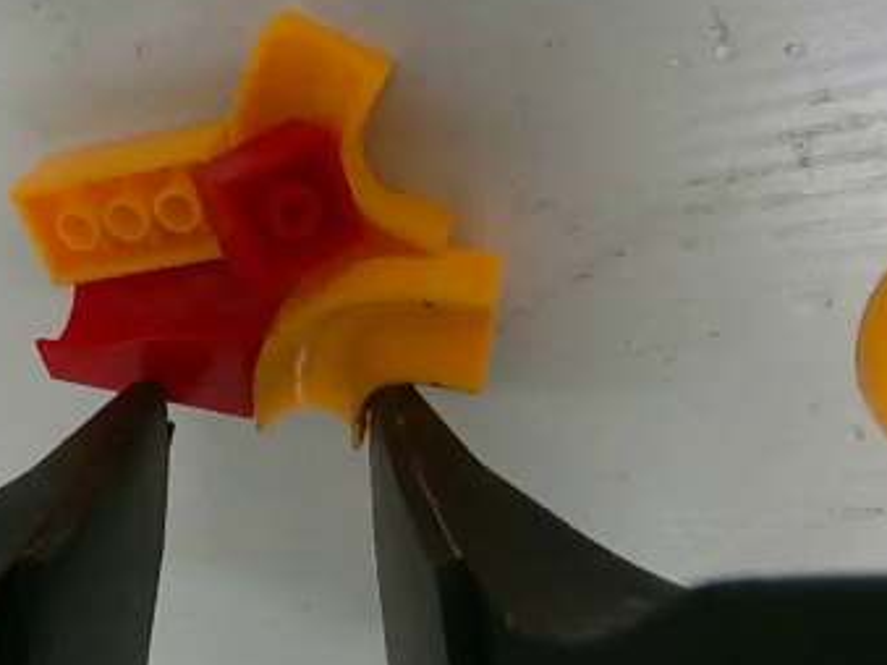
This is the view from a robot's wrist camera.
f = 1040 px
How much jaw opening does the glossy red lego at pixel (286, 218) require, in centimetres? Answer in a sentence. To fit around the glossy red lego at pixel (286, 218), the fingers should spread 1.8 centimetres.
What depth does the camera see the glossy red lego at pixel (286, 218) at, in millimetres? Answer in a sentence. The distance from the camera to the glossy red lego at pixel (286, 218) is 128 millimetres.
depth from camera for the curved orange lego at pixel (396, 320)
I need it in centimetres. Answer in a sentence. From the lens, the curved orange lego at pixel (396, 320) is about 13.5 centimetres away.
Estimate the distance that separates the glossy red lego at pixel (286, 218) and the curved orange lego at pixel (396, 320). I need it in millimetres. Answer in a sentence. distance from the glossy red lego at pixel (286, 218) to the curved orange lego at pixel (396, 320) is roughly 20 millimetres
